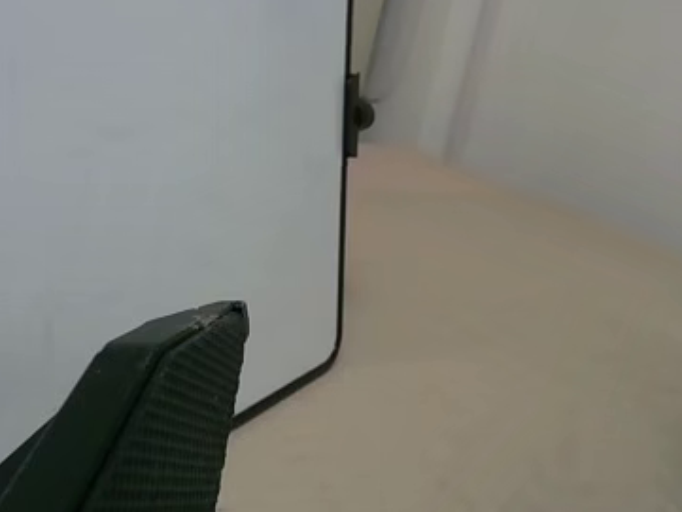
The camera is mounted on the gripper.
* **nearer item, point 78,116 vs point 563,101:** point 78,116
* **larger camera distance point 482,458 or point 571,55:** point 571,55
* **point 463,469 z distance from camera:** 0.272 m
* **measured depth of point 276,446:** 0.265 m
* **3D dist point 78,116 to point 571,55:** 0.682 m
